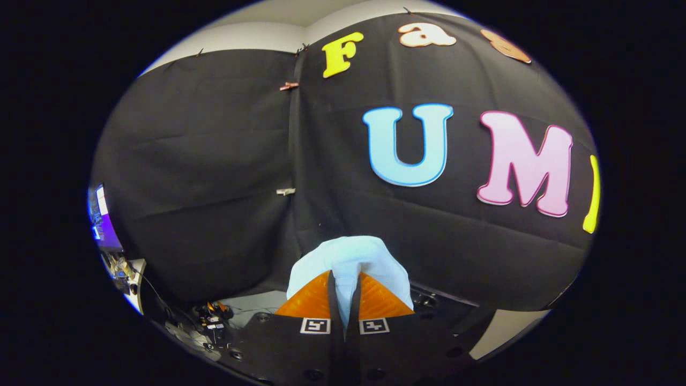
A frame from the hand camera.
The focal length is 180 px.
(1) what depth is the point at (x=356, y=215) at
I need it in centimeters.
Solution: 81.2 cm
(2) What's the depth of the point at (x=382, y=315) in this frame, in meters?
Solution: 0.075 m
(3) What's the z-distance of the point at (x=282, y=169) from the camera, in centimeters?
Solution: 93.5 cm
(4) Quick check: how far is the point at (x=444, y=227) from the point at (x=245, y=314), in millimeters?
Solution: 1348 mm
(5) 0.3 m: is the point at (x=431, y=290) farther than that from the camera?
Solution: yes
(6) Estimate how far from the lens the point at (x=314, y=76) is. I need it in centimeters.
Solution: 72.4 cm
